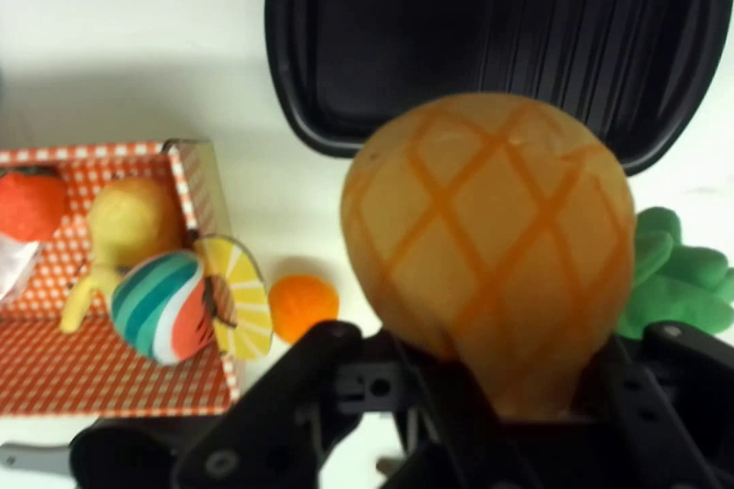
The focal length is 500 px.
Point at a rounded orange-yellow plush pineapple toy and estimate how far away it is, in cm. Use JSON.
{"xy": [488, 218], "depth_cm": 9.8}
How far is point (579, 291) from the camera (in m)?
0.099
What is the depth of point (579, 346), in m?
0.102
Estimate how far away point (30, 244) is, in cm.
36.7
